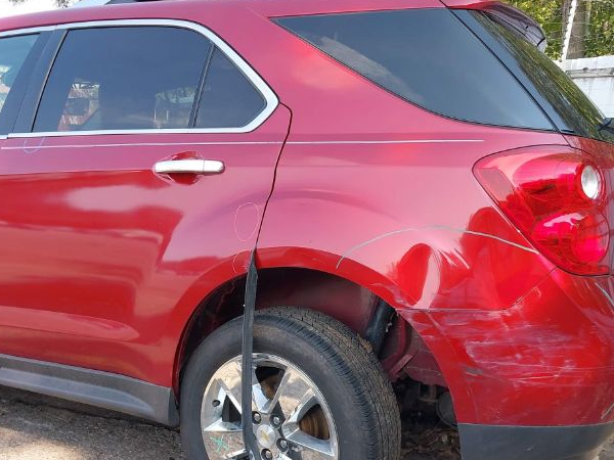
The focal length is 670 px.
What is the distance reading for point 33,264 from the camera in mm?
2778

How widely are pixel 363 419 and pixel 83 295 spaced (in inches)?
48.7

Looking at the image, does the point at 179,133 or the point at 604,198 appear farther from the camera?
the point at 179,133

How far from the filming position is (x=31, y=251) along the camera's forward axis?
2.78 meters

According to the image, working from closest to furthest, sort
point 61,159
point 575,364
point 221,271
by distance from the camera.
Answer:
point 575,364 < point 221,271 < point 61,159

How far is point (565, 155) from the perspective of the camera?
1984 millimetres

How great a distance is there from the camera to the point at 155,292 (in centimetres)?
248

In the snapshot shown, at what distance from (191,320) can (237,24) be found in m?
1.13

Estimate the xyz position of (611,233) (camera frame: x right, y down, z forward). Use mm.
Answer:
(955, 11, 2055)

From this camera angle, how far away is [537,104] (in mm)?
2127

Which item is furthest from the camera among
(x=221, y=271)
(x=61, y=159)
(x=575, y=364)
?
(x=61, y=159)

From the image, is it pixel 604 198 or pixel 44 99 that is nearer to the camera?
pixel 604 198

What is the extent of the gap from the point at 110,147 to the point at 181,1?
0.66 metres

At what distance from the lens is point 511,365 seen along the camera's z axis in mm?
1991

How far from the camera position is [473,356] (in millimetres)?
2021

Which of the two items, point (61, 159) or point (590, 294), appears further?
point (61, 159)

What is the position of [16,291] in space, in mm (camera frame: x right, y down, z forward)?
(-1211, 261, 2864)

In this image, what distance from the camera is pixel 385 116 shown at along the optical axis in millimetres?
2214

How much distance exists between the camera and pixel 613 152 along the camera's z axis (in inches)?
87.5

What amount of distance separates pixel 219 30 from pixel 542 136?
129 centimetres

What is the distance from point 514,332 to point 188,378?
1.19m

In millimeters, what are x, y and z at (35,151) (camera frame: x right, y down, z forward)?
(-1127, -324, 2863)

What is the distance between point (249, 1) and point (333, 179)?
877mm
